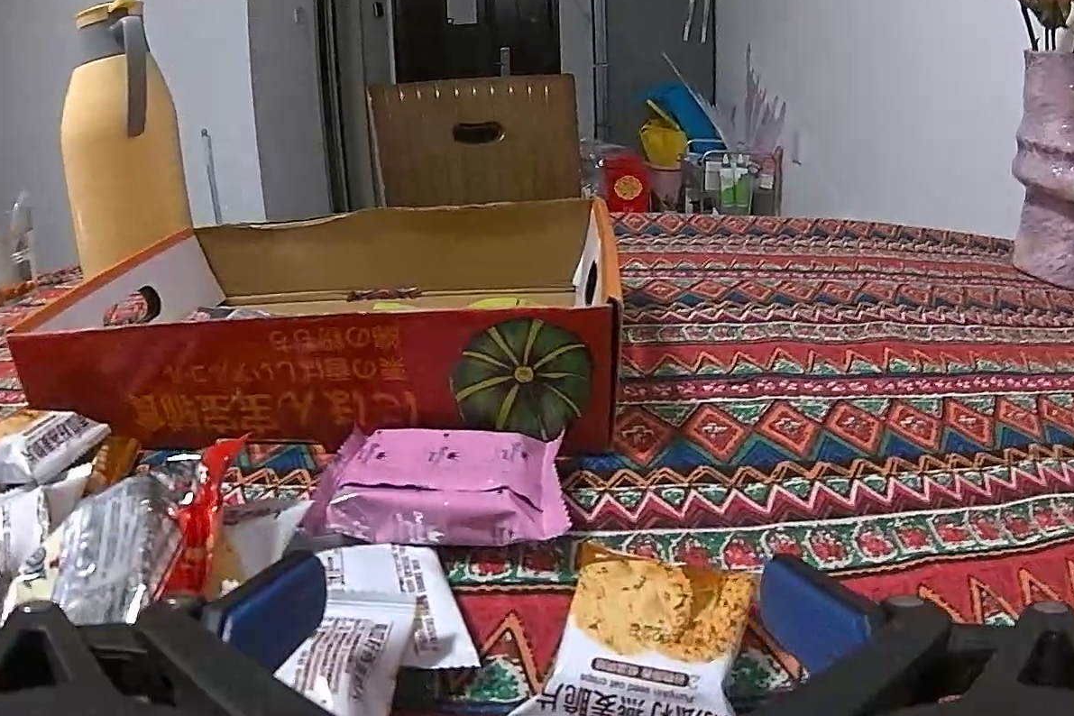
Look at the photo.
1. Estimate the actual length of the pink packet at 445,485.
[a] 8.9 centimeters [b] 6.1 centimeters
a
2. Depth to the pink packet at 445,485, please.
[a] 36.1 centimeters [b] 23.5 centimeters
b
